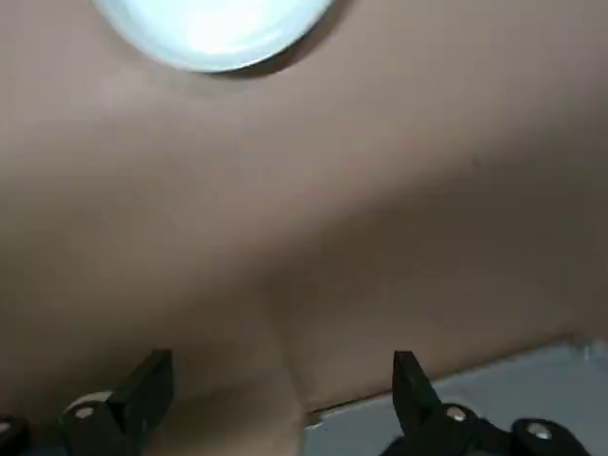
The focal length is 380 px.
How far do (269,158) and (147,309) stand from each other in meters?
0.178

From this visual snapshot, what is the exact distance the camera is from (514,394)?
25.8 centimetres

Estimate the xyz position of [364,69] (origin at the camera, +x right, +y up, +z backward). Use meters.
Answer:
(0.041, 0.109, -0.260)

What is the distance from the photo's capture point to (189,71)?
27.7 cm

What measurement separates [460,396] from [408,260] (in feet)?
0.354

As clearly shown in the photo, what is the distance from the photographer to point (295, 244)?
0.301 m

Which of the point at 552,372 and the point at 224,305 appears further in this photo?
the point at 224,305

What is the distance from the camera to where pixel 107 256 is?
0.328m

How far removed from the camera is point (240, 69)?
27.2 centimetres

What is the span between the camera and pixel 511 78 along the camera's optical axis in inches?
9.79

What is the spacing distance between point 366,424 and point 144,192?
0.257m

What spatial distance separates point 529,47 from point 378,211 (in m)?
0.144

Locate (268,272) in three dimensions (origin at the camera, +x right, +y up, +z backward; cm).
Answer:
(-3.0, -3.6, -31.0)

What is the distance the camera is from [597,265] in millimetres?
271

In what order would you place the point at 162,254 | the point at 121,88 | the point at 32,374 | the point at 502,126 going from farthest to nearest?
the point at 32,374 > the point at 162,254 > the point at 121,88 > the point at 502,126

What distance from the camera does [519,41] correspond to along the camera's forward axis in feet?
0.796

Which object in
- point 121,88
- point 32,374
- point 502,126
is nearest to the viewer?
point 502,126

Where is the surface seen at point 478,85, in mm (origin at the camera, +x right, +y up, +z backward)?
(117, 96, -253)

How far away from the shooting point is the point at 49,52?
0.946 feet

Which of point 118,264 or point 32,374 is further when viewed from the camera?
point 32,374

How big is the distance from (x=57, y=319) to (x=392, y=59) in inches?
14.59

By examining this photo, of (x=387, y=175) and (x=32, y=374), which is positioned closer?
(x=387, y=175)

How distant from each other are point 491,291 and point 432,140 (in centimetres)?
12.5
